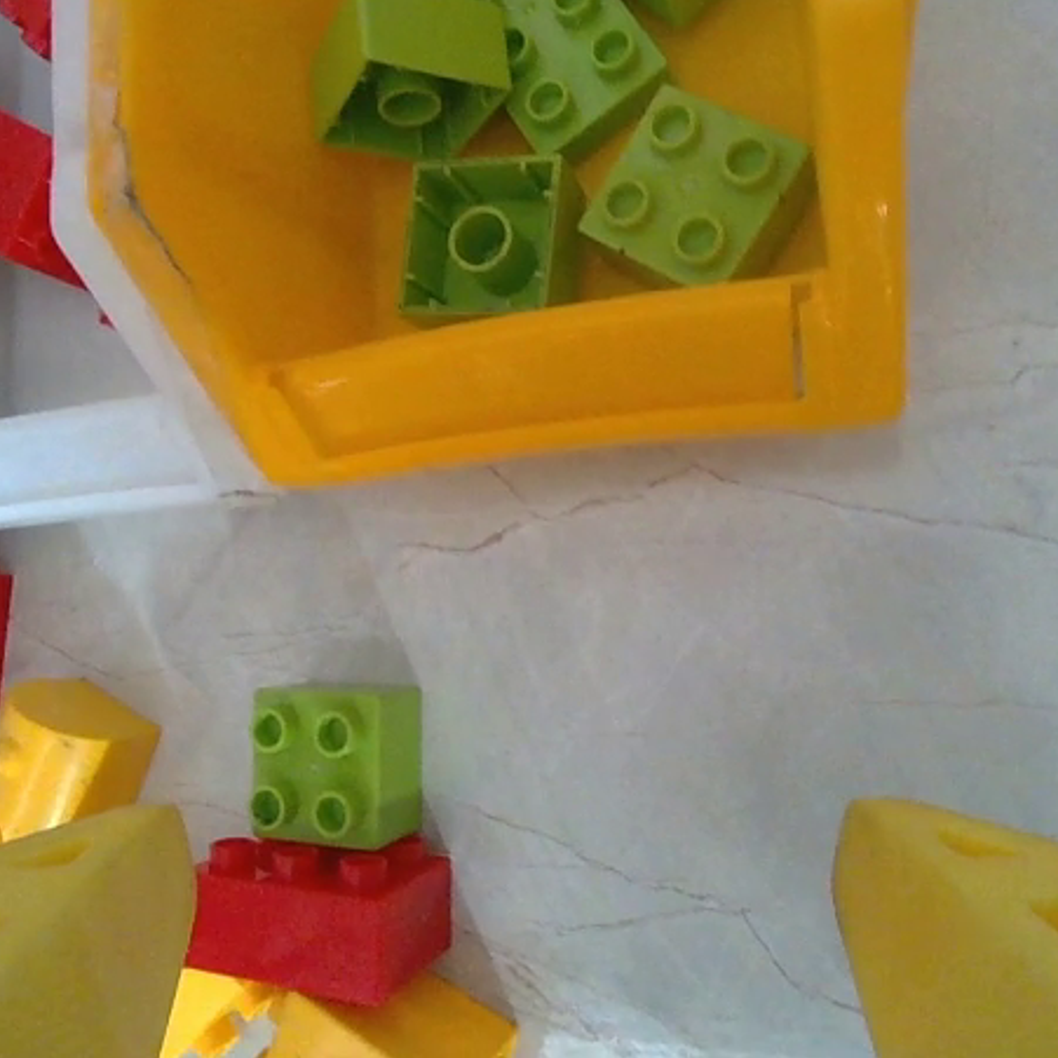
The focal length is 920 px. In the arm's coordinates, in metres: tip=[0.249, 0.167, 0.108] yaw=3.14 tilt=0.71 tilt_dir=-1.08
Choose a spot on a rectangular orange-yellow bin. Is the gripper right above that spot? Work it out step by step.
Rectangular orange-yellow bin: at (554, 383)
Spot straight below the gripper: (696, 746)
Error right in the picture ≈ -0.013 m
Error up in the picture ≈ 0.064 m
Picture right, in the arm's axes = (cos(yaw), sin(yaw)) = (cos(3.14), sin(3.14)) = (-1.000, 0.002)
Picture up, in the arm's axes = (-sin(yaw), cos(yaw)) = (-0.002, -1.000)
Move = error right * picture right + error up * picture up = -0.013 * (-1.000, 0.002) + 0.064 * (-0.002, -1.000) = (0.013, -0.064) m
Target = tip + move = (0.249, 0.167) + (0.013, -0.064) = (0.262, 0.103) m
Distance to move = sqrt(0.013^2 + (-0.064)^2) = 0.065 m
Lined up (within 0.02 m)? 0.065 >= 0.02, so no
